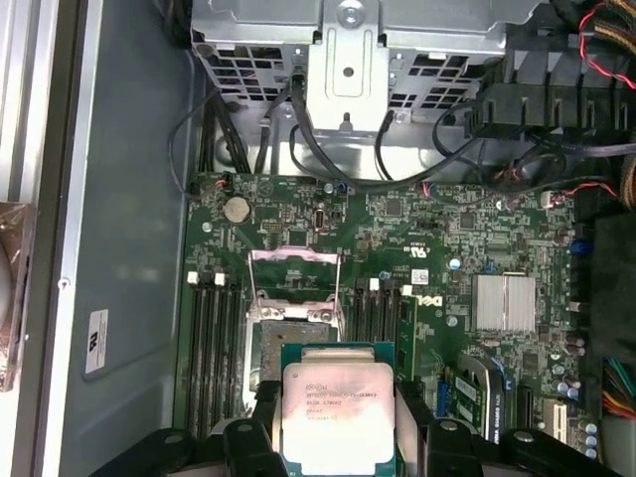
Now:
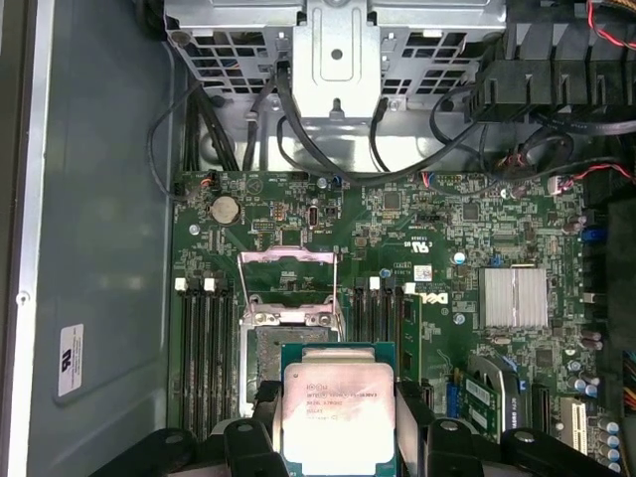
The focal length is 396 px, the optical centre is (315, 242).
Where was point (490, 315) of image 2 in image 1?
[481, 319]
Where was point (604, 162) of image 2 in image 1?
[593, 180]
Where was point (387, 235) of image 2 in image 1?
[387, 239]
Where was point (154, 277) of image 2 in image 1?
[168, 270]
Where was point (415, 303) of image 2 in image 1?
[412, 305]
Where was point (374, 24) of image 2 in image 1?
[383, 45]
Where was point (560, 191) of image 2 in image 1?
[552, 205]
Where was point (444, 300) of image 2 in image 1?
[439, 303]
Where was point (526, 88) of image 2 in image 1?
[521, 110]
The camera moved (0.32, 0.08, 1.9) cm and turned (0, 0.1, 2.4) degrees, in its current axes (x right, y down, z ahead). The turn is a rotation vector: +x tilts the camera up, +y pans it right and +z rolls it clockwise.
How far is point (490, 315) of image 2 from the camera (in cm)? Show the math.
In image 1: (481, 319)
Lens distortion: small
With the camera's turn undone = (481, 319) rotated by (0, -0.1, -2.4) degrees = (483, 312)
Shift in x = 483 − 490 = -7 px, too small to triangulate
Depth ≈ 27.4 cm
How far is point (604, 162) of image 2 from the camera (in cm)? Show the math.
In image 1: (593, 180)
Lens distortion: small
With the camera's turn undone = (593, 180) rotated by (0, -0.1, -2.4) degrees = (589, 169)
Shift in x = 589 − 604 = -15 px
Pixels from centre = 589 − 315 = 274 px
Depth = (focal length × move right − pixels from centre × move ahead) ÷ shift = (396 × 0.32 − 274 × 1.9) ÷ (-15) = (126.72 − 520.6) ÷ (-15) = -393.88 ÷ (-15) = 26.3 cm
